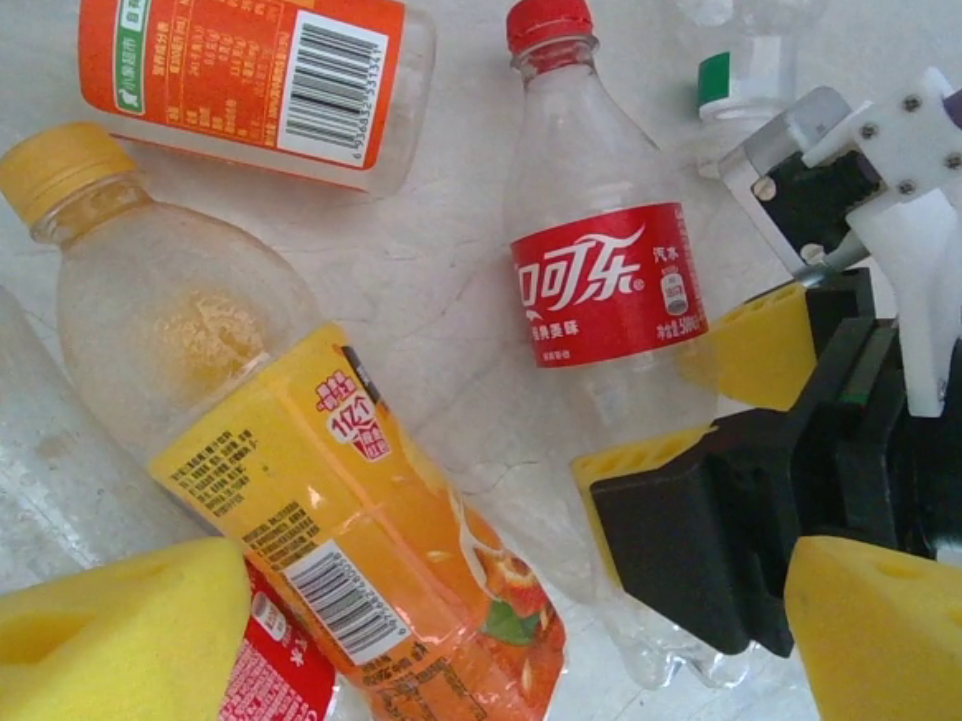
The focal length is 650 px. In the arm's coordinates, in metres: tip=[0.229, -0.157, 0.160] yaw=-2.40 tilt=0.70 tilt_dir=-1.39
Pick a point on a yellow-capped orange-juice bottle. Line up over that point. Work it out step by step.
Yellow-capped orange-juice bottle: at (307, 457)
Spot straight below the gripper: (383, 500)
Gap right in the image ≈ -0.019 m
Gap up in the image ≈ 0.012 m
Image right, in the arm's axes = (cos(yaw), sin(yaw)) = (cos(-2.40), sin(-2.40)) = (-0.737, -0.675)
Image up, in the arm's axes = (-sin(yaw), cos(yaw)) = (0.675, -0.737)
Move = gap right * image right + gap up * image up = -0.019 * (-0.737, -0.675) + 0.012 * (0.675, -0.737) = (0.022, 0.004) m
New position = tip + move = (0.229, -0.157) + (0.022, 0.004) = (0.251, -0.153) m
Distance to move = sqrt(0.022^2 + 0.004^2) = 0.022 m
Lined up already (within 0.02 m)? 0.022 >= 0.02, so no
